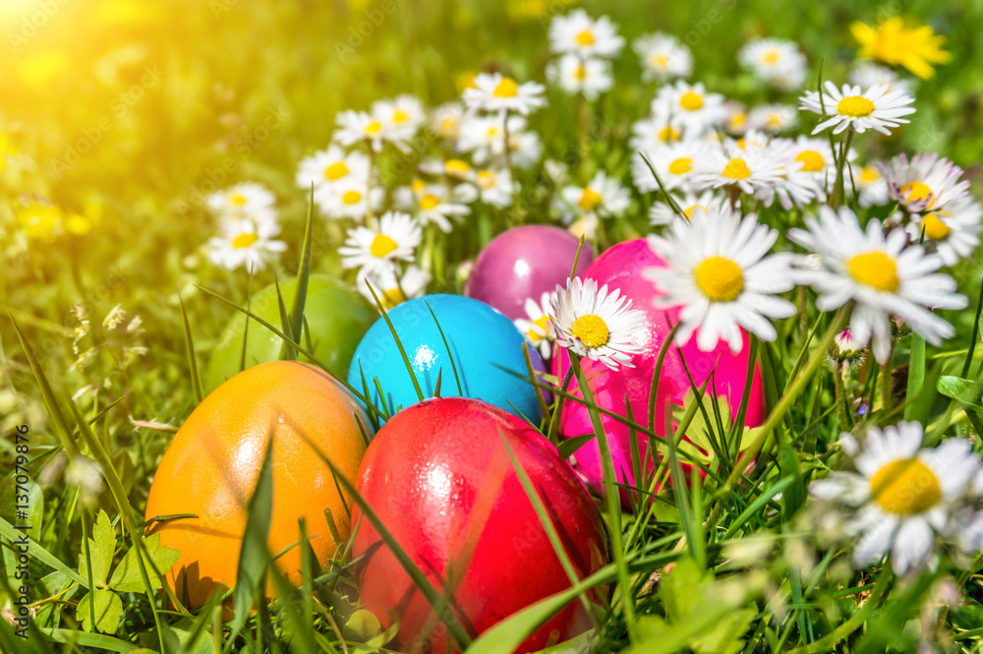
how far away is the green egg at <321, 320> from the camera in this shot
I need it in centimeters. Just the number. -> 23.2
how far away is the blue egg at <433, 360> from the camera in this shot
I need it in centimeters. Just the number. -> 20.8
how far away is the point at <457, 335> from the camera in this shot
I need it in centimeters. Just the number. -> 21.1
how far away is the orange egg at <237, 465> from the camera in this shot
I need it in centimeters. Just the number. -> 18.0
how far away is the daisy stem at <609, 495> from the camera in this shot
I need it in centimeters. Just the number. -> 15.6
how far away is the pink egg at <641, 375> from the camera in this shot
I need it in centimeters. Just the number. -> 19.6
